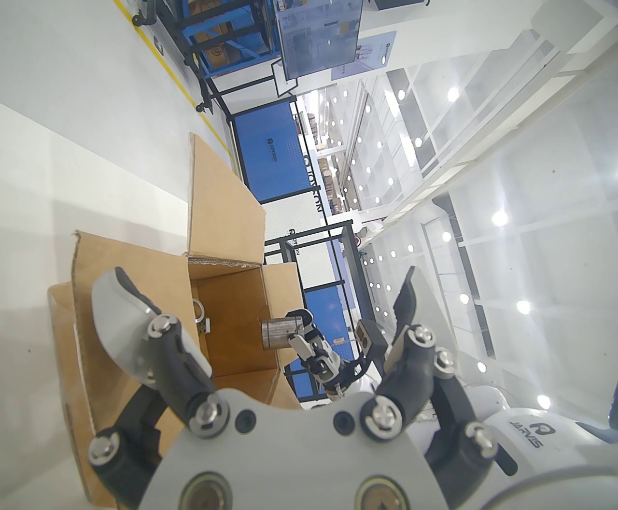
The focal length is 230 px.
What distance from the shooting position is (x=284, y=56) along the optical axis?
7.313 ft

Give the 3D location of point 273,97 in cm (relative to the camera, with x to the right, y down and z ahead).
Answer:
(-31.7, -230.7, 322.9)

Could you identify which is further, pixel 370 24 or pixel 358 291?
pixel 370 24

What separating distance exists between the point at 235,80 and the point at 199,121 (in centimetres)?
102.1

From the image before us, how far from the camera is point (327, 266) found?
3107 millimetres

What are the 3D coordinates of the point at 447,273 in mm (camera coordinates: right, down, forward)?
(3257, 299, 4846)

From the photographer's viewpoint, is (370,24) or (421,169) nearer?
(370,24)

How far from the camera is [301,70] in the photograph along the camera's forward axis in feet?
8.094

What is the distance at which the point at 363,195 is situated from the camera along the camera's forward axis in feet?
18.482

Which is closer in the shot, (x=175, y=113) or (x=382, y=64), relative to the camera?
(x=175, y=113)

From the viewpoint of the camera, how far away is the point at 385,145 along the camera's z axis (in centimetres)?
515.1

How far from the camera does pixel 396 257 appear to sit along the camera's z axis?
5900 mm

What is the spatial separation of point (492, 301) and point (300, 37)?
5.077 meters

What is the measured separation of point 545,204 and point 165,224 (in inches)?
197.28

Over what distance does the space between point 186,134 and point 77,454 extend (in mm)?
2333

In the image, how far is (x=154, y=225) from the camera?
16.35 inches

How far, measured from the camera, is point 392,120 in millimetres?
4655
